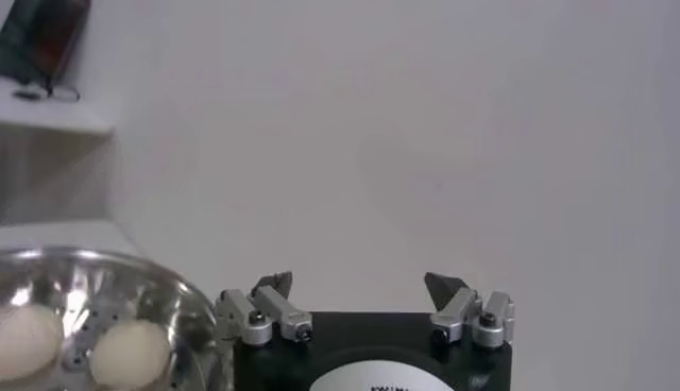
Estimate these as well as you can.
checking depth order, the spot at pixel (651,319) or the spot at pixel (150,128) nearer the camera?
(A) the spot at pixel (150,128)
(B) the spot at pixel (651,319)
B

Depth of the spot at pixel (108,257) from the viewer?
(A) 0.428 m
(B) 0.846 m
A

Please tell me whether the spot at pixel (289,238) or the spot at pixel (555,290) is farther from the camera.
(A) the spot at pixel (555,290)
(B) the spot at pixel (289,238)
B

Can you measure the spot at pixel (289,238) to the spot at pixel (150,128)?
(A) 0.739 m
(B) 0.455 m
B

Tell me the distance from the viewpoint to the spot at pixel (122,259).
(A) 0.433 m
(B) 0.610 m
A

